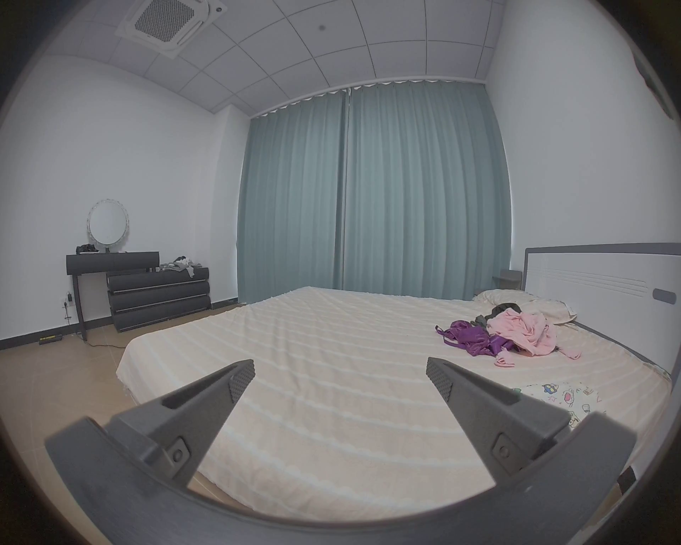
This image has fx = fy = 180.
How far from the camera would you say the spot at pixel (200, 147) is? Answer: 6.0 ft.
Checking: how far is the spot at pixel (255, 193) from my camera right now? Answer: 7.2 ft.
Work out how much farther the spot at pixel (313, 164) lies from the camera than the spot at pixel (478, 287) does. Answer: 1.2 ft.
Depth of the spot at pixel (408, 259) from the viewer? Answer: 5.5 ft.
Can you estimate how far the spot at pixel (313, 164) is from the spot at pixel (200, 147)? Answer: 5.5 ft.
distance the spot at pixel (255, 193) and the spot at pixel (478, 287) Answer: 9.2 ft.
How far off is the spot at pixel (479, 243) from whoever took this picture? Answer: 4.9 ft.
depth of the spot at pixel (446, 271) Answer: 5.2 ft.
